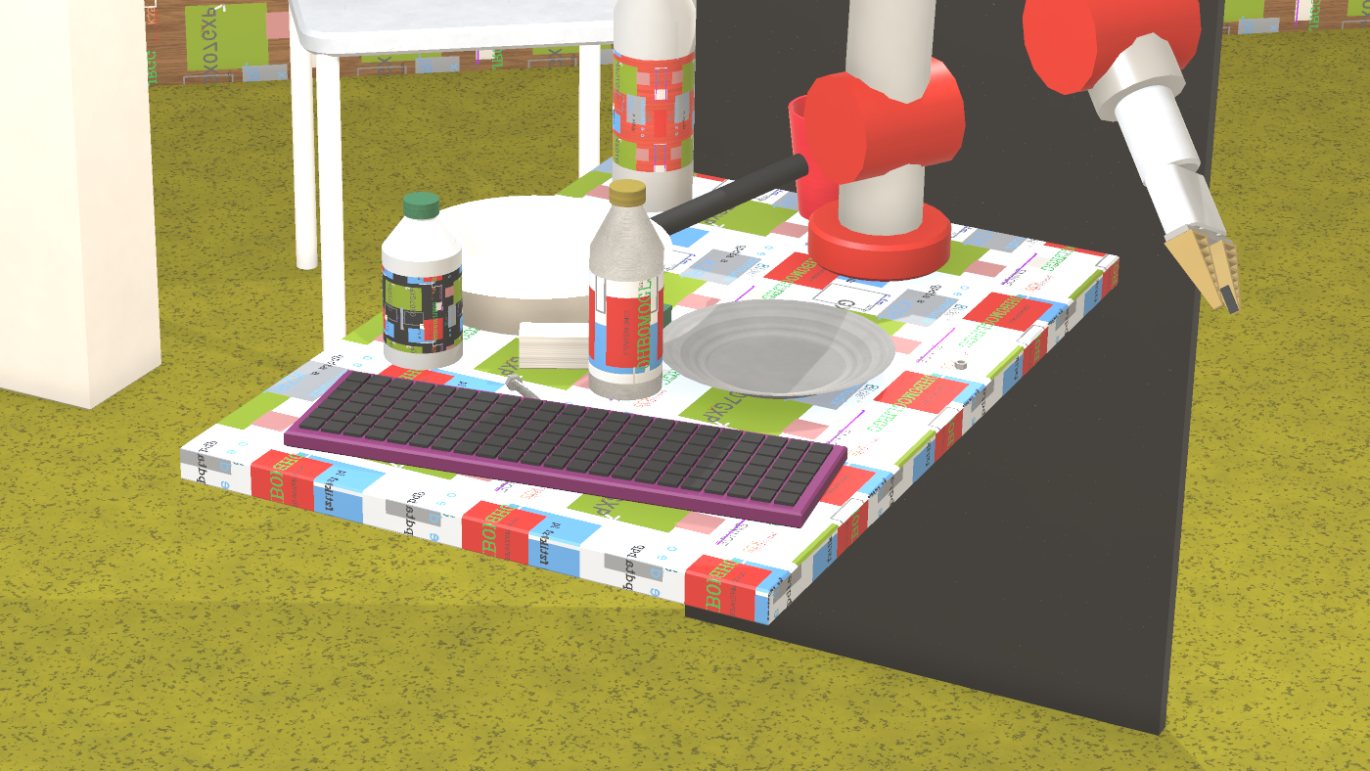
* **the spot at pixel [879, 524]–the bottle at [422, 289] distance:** 0.90 metres
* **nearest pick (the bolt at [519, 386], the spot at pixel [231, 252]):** the bolt at [519, 386]
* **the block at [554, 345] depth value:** 3.05 metres
